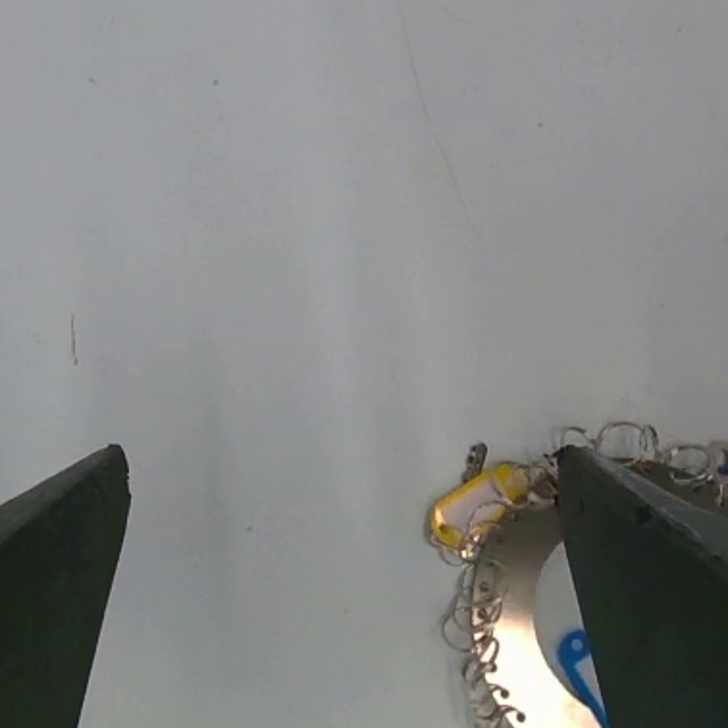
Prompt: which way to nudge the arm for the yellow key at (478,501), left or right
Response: right

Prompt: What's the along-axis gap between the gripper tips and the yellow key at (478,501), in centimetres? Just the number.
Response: 9.3

